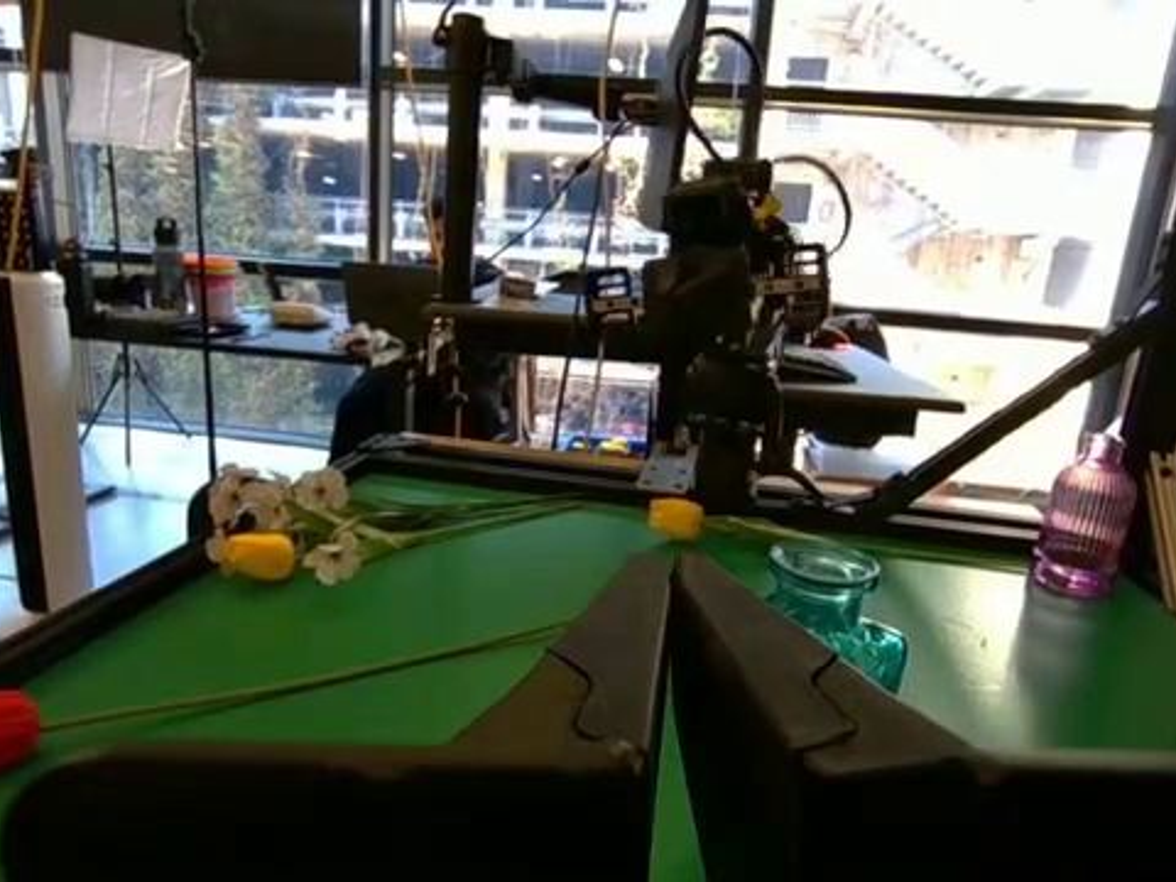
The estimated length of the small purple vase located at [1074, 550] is 0.14 m.
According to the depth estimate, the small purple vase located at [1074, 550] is 0.64 m from the camera.
